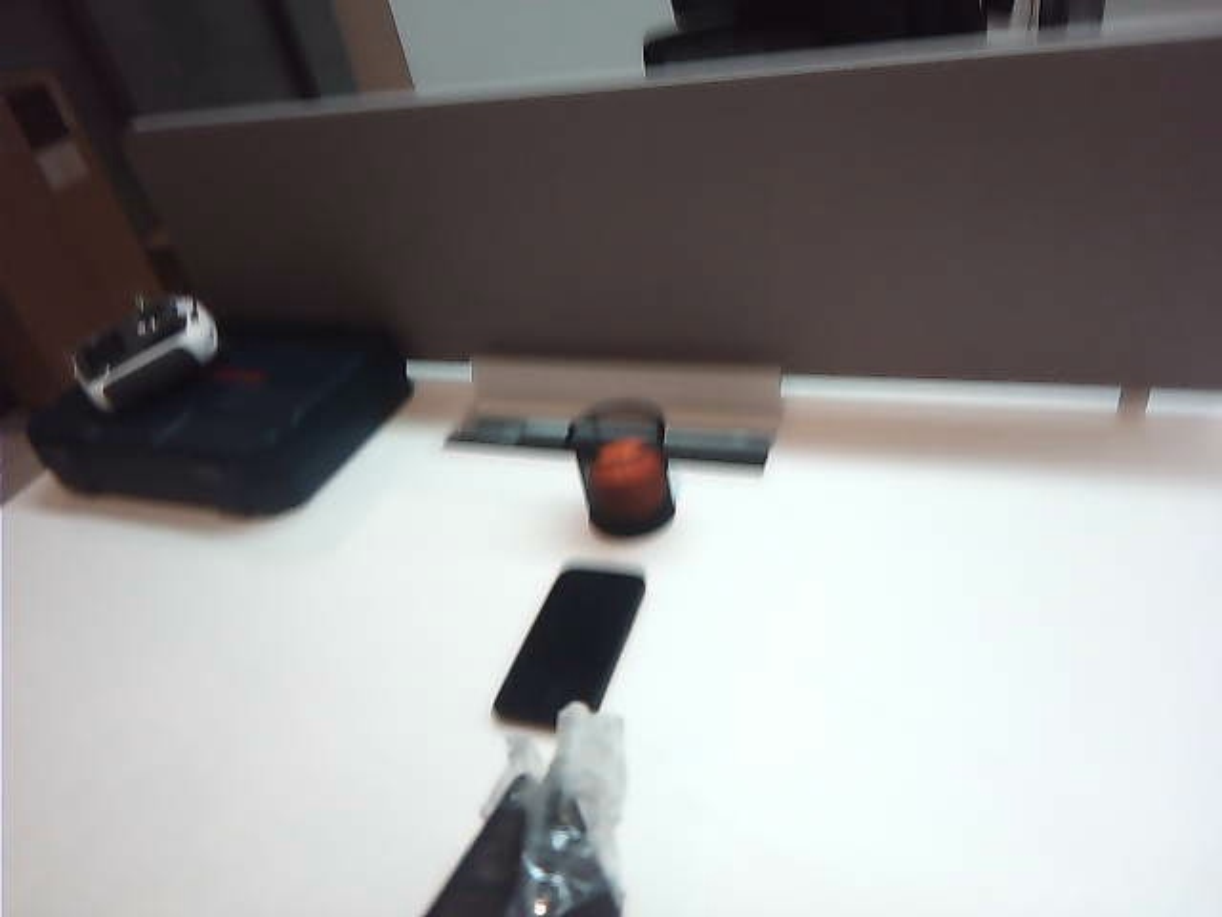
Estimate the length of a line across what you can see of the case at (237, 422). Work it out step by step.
Physical span ≈ 39.8 cm
Endpoints: (31, 422), (380, 422)
Apparent span = 380 - 31 = 349 px
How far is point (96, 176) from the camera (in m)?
2.19
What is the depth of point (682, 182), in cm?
80.0
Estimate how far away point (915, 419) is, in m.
0.86
